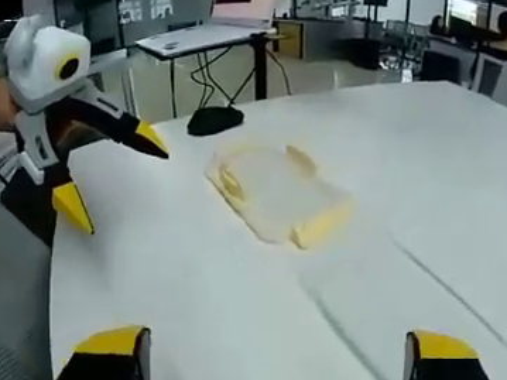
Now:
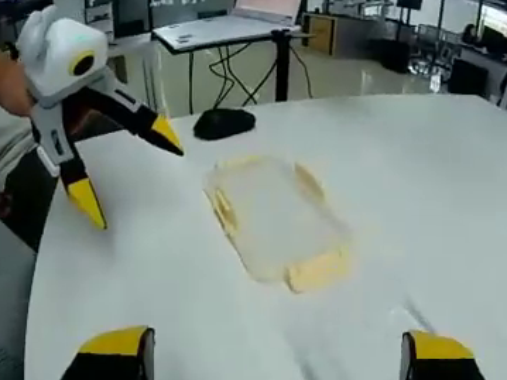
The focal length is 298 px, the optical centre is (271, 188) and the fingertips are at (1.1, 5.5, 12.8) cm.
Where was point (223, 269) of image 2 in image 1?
[235, 235]
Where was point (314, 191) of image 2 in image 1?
[307, 167]
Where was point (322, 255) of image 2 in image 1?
[323, 218]
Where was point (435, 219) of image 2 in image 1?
[420, 183]
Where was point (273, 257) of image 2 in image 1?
[279, 222]
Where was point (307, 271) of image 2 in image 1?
[310, 231]
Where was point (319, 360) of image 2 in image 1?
[333, 301]
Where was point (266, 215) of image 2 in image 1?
[267, 189]
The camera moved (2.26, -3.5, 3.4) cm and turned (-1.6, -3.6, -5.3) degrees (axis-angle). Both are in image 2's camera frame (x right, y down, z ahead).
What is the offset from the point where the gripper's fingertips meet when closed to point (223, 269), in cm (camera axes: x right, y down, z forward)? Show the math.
In image 1: (235, 235)
Lens distortion: small
Corrected for the turn = (235, 235) rotated by (1.6, 3.6, 5.3) degrees = (250, 224)
Parallax in y = 224 − 269 = -45 px
Pixels from centre = 224 − 188 = 36 px
Depth = (focal length × move down − pixels from centre × move ahead) ÷ parallax = (298 × (-3.5) − 36 × 3.4) ÷ (-45) = (-1043 − 122.4) ÷ (-45) = -1165.4 ÷ (-45) = 25.9 cm
Right of the camera ≈ -4.3 cm
Down from the camera ≈ 7.2 cm
From the fingertips = (right, down, depth) − fingertips = (-4.3, 7.2, 25.9) − (1.1, 5.5, 12.8) = (-5.4, 1.7, 13.1) cm
Is that point where the fingertips would close? no
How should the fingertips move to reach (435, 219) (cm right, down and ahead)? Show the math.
In image 1: (420, 183)
Lens distortion: too large to triangulate
Depth by eye ≈ 31.5 cm
Right of the camera ≈ 19.6 cm
Down from the camera ≈ 3.7 cm
From the fingertips = (right, down, depth) − fingertips = (19.6, 3.7, 31.5) − (1.1, 5.5, 12.8) = (18.5, -1.8, 18.7) cm
Is that point where the fingertips would close? no
